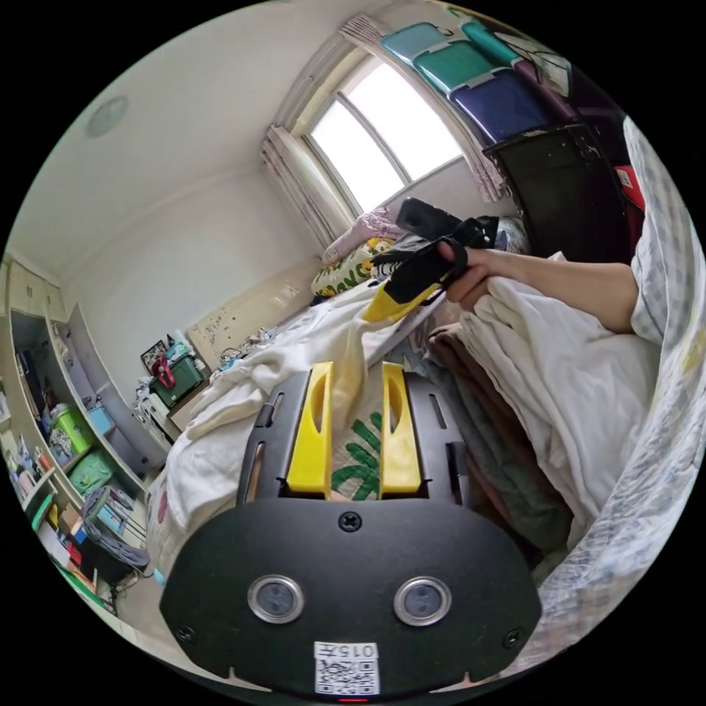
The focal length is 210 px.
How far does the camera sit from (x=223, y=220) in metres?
2.730

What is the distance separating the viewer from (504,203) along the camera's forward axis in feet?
4.291

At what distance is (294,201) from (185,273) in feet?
7.309

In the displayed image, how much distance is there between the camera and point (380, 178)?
218.3cm

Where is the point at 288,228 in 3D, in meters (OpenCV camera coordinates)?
(-1.265, -2.513, 3.338)

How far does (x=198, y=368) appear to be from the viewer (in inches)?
100.10

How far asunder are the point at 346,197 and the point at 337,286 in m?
1.685

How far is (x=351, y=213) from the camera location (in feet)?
9.177

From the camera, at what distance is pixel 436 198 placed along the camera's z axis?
5.896 feet

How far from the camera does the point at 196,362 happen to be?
2.544 meters

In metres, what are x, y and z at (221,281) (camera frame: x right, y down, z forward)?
(-2.251, -1.333, 2.899)

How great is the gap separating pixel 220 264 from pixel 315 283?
1.792m

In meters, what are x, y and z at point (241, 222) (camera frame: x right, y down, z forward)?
(-2.057, -2.496, 2.900)

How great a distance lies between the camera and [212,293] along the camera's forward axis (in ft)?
9.319

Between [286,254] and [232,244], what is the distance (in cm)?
102.8

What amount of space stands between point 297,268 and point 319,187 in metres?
1.519

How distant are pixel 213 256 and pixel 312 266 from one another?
185.7cm

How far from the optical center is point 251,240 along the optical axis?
3.053 meters
